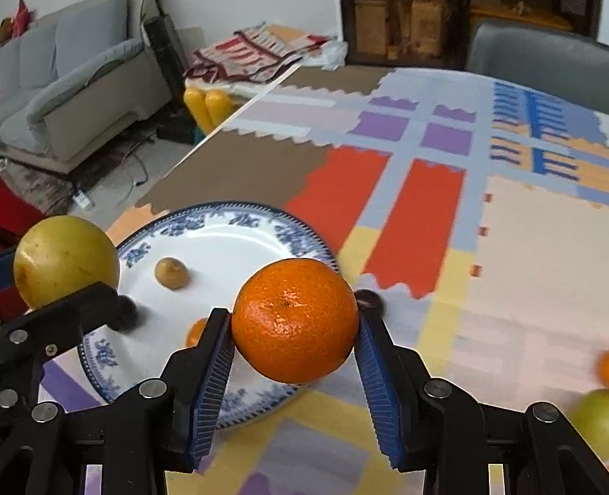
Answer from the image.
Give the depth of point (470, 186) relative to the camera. The depth is 36.1 centimeters.
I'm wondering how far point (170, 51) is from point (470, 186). Approximately 177.7 centimeters.
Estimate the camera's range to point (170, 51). Point (170, 51) sits about 162.4 centimeters away.
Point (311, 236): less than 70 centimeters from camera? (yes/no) Yes.
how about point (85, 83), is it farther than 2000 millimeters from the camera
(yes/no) No.
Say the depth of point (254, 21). Approximately 155.0 centimeters.
